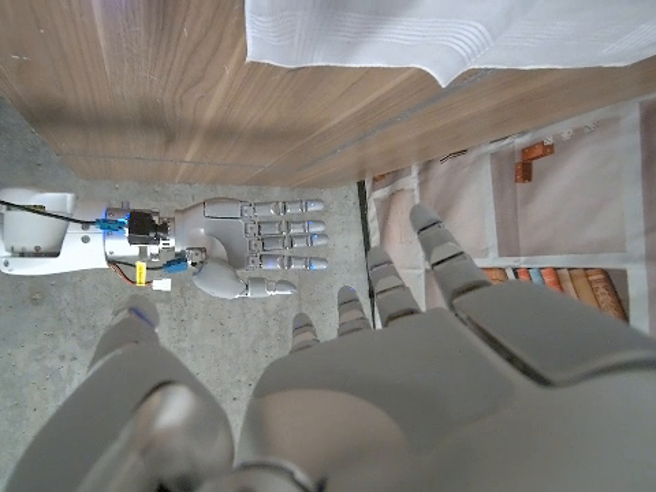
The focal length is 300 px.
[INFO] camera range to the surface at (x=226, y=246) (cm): 37.6
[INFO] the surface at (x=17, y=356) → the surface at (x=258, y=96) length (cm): 80.8
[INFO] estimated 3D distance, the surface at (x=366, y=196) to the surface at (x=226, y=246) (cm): 66.3
